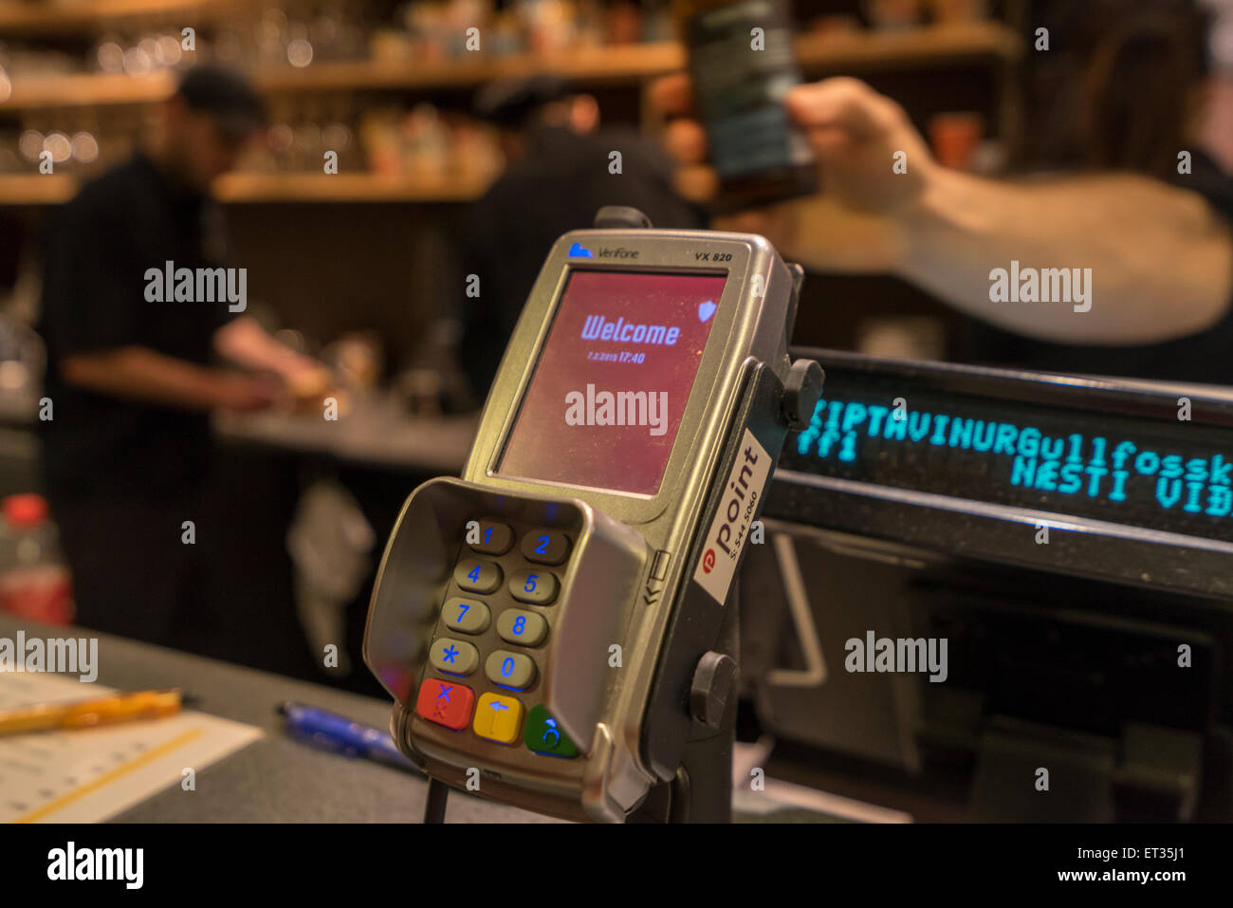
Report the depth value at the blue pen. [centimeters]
78.2 cm.
